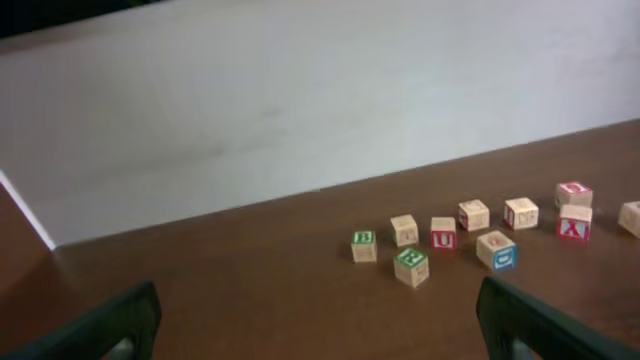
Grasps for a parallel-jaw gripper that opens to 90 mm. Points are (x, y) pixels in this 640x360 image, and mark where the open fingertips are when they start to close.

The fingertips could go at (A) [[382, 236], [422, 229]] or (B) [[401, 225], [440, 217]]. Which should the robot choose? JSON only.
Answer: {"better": "A", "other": "slips"}

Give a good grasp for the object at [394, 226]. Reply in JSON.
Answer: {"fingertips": [[386, 240], [422, 233]]}

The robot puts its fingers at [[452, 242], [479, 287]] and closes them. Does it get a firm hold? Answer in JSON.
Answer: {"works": false, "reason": "finger_hits_object"}

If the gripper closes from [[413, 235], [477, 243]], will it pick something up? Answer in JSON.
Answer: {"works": false, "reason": "blocked"}

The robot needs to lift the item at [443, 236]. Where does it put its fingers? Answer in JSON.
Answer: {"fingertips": [[424, 238], [463, 240]]}

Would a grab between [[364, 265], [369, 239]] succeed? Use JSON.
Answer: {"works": true}

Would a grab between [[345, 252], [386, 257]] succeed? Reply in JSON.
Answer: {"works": true}

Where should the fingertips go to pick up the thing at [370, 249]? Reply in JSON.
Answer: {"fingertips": [[347, 253], [384, 250]]}

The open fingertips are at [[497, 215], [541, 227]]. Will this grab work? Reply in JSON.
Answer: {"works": true}

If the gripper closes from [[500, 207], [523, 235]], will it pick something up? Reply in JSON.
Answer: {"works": true}

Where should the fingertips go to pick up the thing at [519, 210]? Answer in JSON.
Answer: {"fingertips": [[500, 222], [539, 216]]}

